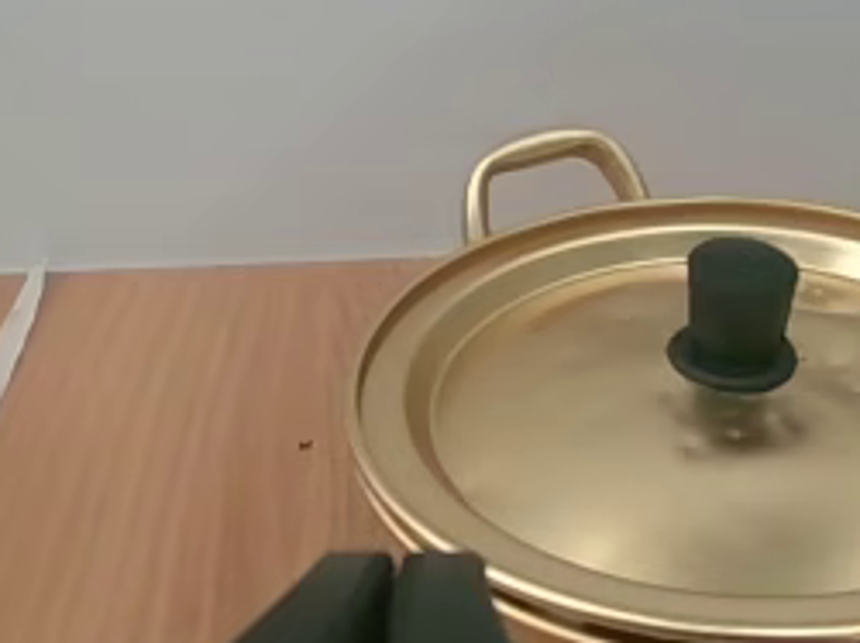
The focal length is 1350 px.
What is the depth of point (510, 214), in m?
0.500
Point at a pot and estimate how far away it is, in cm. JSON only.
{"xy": [789, 469], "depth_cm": 26.2}
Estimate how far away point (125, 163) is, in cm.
48.1
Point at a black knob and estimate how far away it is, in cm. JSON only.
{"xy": [731, 349], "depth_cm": 28.4}
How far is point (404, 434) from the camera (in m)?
0.281
